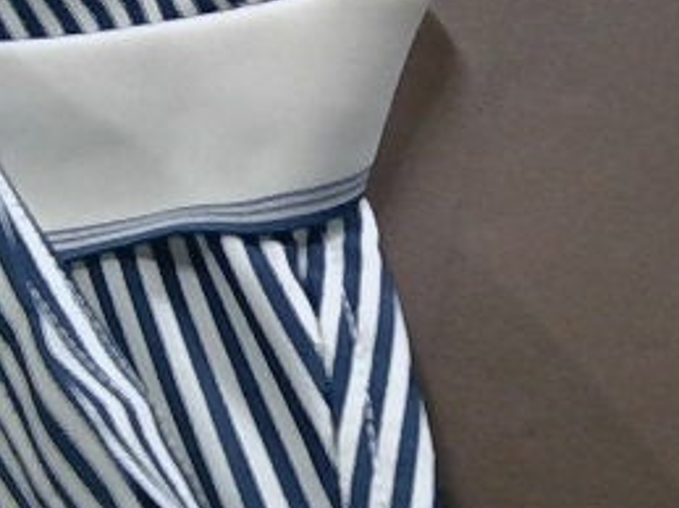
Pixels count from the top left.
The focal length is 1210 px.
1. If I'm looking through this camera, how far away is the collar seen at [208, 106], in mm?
Depth: 205 mm.
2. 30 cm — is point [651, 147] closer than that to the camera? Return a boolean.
true
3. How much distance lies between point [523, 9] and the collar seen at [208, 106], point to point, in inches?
roughly 2.3 in
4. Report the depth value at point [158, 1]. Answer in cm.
That's 21.8 cm.
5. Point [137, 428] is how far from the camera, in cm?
18.4 cm.
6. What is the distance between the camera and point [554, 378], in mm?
Around 200 mm.
